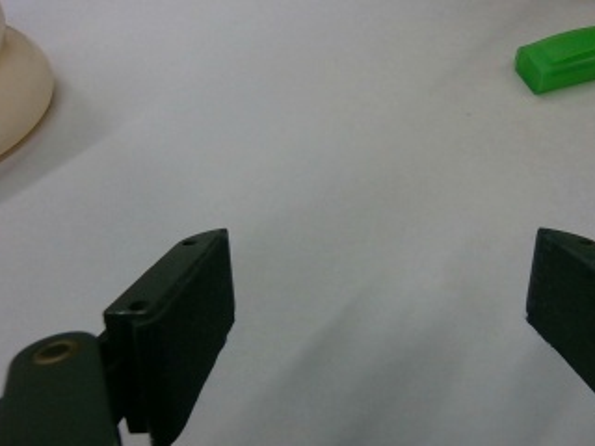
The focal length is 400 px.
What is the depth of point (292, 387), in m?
0.121
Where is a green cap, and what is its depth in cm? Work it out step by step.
Location: (579, 56)
Edge pixels: (565, 32), (578, 83)
Apparent size = √((578 - 565)² + (83 - 32)²) = 53 px
Actual size ≈ 2.4 cm
Depth = focal length × actual size / apparent size = 400 × 2.4 / 53 = 18.1 cm
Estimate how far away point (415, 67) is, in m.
0.203
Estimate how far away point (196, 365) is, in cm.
7.6
